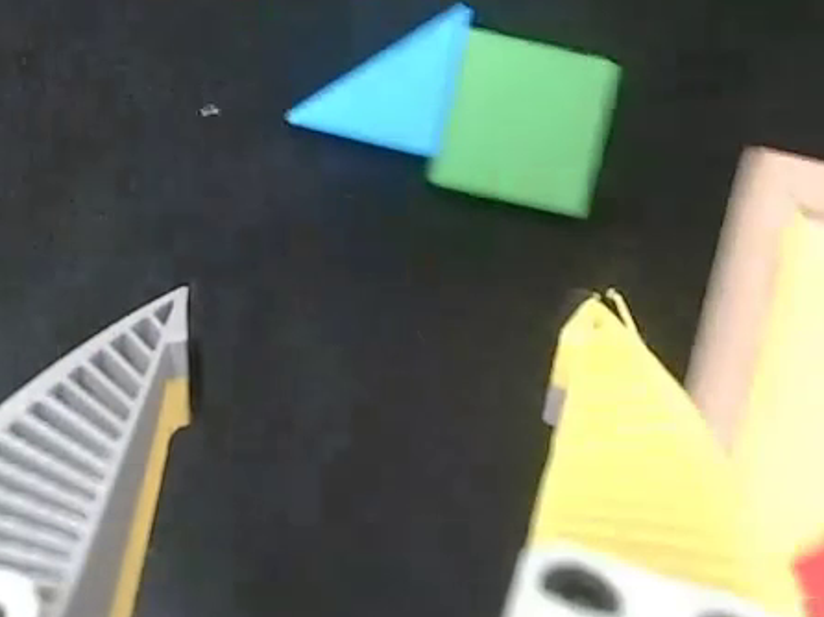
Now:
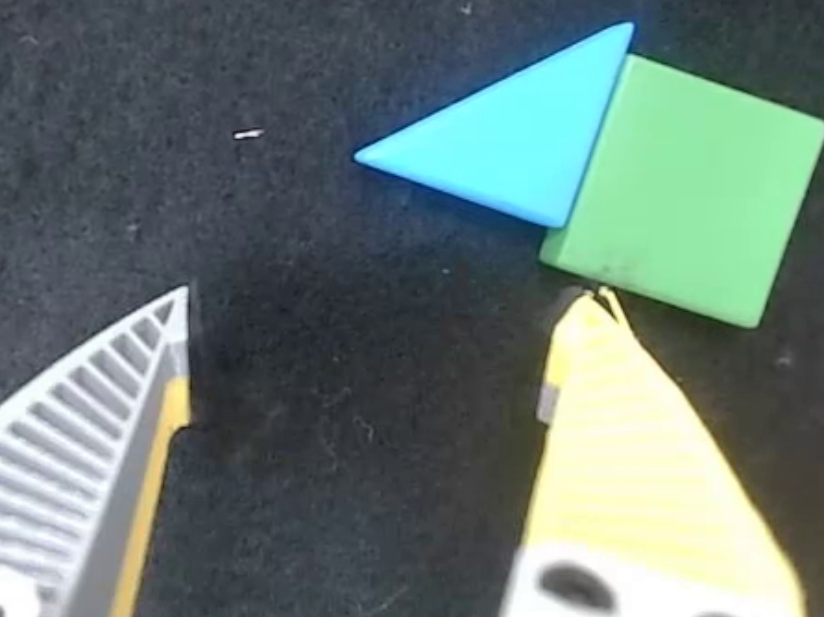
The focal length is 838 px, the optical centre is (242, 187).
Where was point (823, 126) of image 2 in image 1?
[616, 66]
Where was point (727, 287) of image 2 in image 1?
[556, 188]
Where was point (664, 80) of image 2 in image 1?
[495, 42]
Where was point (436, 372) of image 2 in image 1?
[360, 268]
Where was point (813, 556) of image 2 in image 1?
hidden
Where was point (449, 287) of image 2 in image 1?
[363, 206]
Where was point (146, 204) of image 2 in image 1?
[140, 165]
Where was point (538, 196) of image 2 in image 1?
[417, 135]
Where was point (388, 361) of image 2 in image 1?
[324, 263]
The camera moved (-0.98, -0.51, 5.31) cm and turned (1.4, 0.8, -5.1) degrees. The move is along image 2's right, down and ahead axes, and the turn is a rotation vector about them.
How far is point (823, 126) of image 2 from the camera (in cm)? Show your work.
Match in image 1: (616, 66)
Lens distortion: small
Without the rotation = (616, 66) rotated by (-1.4, -0.8, 5.1) degrees = (609, 120)
Disparity in x = 609 - 823 = -214 px
Pixels from centre = 609 - 242 = 367 px
Depth = (focal length · move right - pixels from centre · move ahead) / disparity = (838 · (-0.98) - 367 · 5.31) / (-214) = (-821.24 - 1948.77) / (-214) = -2770.01 / (-214) = 12.9 cm
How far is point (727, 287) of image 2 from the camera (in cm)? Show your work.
Match in image 1: (556, 188)
Lens distortion: small
Without the rotation = (556, 188) rotated by (-1.4, -0.8, 5.1) degrees = (541, 236)
Disparity in x = 541 - 727 = -186 px
Pixels from centre = 541 - 242 = 299 px
Depth = (focal length · move right - pixels from centre · move ahead) / disparity = (838 · (-0.98) - 299 · 5.31) / (-186) = (-821.24 - 1587.69) / (-186) = -2408.93 / (-186) = 13.0 cm
